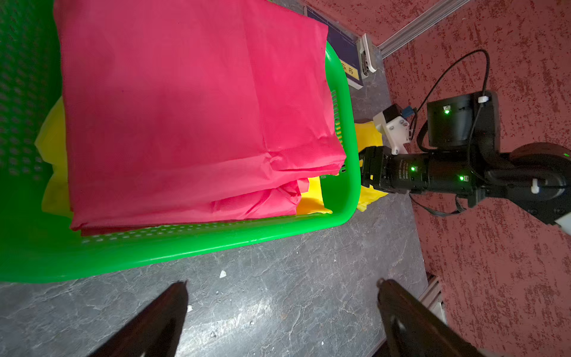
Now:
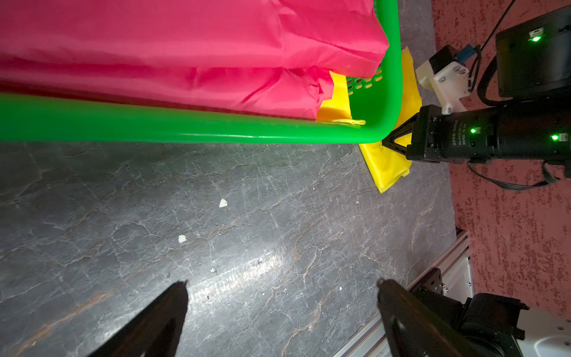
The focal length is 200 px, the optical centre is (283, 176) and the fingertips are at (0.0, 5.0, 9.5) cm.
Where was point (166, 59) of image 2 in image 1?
[198, 199]
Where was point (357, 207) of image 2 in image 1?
[335, 265]
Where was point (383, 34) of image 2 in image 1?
[342, 149]
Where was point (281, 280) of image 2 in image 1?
[269, 340]
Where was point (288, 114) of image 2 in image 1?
[276, 215]
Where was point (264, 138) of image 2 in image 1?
[260, 239]
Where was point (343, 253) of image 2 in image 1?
[324, 309]
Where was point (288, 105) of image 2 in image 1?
[276, 210]
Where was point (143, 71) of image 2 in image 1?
[184, 208]
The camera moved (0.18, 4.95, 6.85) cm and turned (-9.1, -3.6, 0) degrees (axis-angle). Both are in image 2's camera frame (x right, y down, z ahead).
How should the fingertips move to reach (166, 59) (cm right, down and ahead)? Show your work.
Same point in image 1: (198, 199)
Lens distortion: small, but non-square pixels can throw off triangulation
Depth: about 10.6 cm
Right of the camera: about -6.2 cm
Down from the camera: about -5.8 cm
Offset = (right, down, depth) - fingertips = (-6.2, -5.8, 10.6) - (0.0, 5.0, 9.5) = (-6.2, -10.8, 1.1) cm
Between the fingers? no
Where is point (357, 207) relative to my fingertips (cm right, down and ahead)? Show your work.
Same point in image 1: (335, 265)
Lens distortion: small, but non-square pixels can throw off triangulation
Depth: about 32.7 cm
Right of the camera: about 12.1 cm
Down from the camera: about 4.7 cm
Offset = (right, down, depth) - fingertips = (12.1, 4.7, 32.7) - (0.0, 5.0, 9.5) = (12.1, -0.3, 23.2) cm
Between the fingers? no
